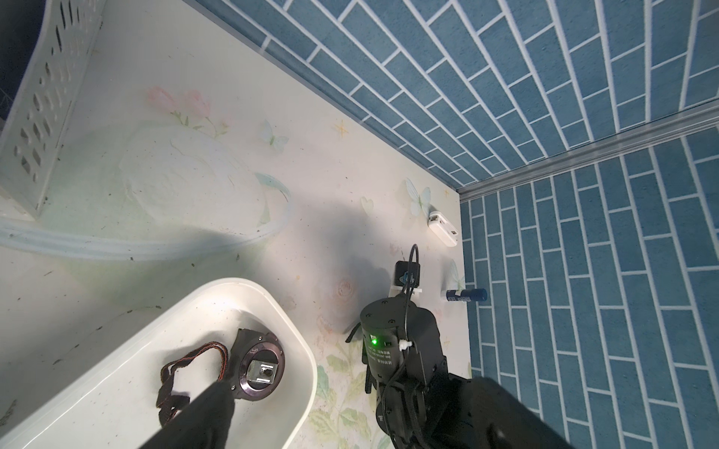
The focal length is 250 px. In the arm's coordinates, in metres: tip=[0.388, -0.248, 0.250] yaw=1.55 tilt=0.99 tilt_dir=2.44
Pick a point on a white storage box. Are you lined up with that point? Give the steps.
White storage box: pixel (116, 388)
Where the gripper would land if lowered vertically: (195, 334)
Offset right in the picture: about -0.055 m
Offset up in the picture: about -0.037 m
Picture right, in the arm's axes = (cos(yaw), sin(yaw)) = (cos(1.55), sin(1.55)) = (0.021, 1.000)
Picture up, in the arm's axes = (-sin(yaw), cos(yaw)) = (-1.000, 0.021)
Move = offset right * picture right + offset up * picture up = -0.055 * (0.021, 1.000) + (-0.037) * (-1.000, 0.021) = (0.036, -0.056) m
New position = tip + move = (0.388, -0.248) + (0.036, -0.056) = (0.424, -0.304) m
Distance to move = sqrt(0.036^2 + (-0.056)^2) = 0.067 m
Lined up (within 0.02 m)? 0.067 >= 0.02, so no
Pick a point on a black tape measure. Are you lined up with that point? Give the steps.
Black tape measure: pixel (258, 364)
Where the gripper would land if lowered vertically: (195, 334)
Offset right in the picture: about 0.056 m
Offset up in the picture: about -0.030 m
Picture right, in the arm's axes = (cos(yaw), sin(yaw)) = (cos(1.55), sin(1.55)) = (0.021, 1.000)
Picture up, in the arm's axes = (-sin(yaw), cos(yaw)) = (-1.000, 0.021)
Move = offset right * picture right + offset up * picture up = 0.056 * (0.021, 1.000) + (-0.030) * (-1.000, 0.021) = (0.031, 0.055) m
New position = tip + move = (0.388, -0.248) + (0.031, 0.055) = (0.419, -0.193) m
Distance to move = sqrt(0.031^2 + 0.055^2) = 0.063 m
Lined up (within 0.02 m)? 0.063 >= 0.02, so no
